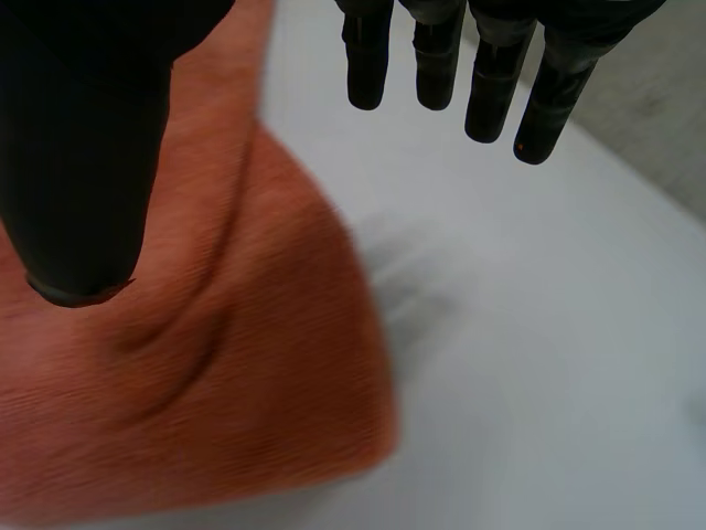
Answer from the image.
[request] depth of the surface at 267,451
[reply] 176 millimeters.
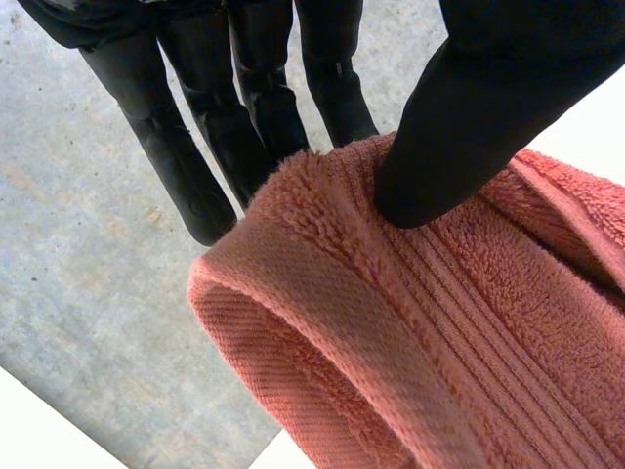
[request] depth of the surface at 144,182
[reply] 630 millimeters.
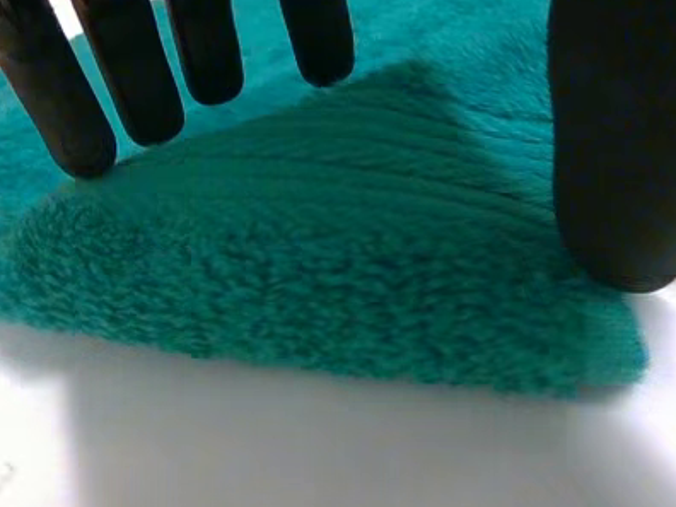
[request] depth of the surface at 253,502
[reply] 113 millimeters.
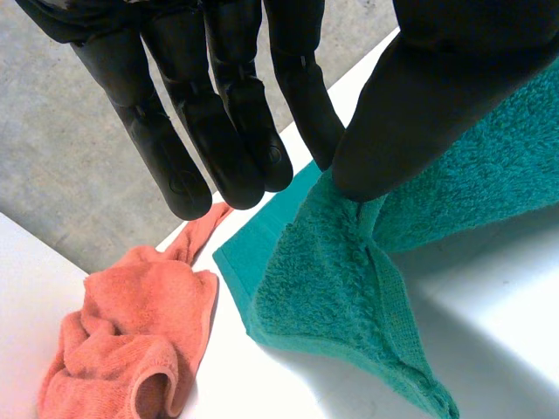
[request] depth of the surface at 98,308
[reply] 431 millimeters.
